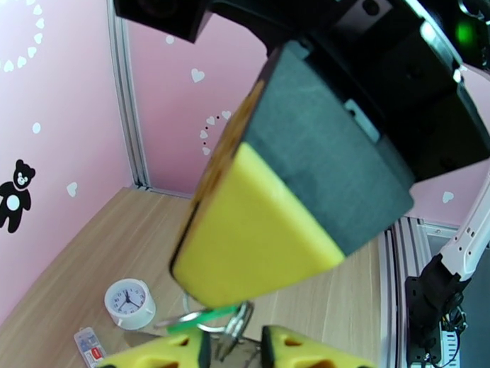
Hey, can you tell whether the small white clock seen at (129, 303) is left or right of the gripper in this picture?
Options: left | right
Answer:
left
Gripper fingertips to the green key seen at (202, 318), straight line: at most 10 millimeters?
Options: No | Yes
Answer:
No
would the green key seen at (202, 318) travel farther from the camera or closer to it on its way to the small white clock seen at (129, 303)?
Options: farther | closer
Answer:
farther
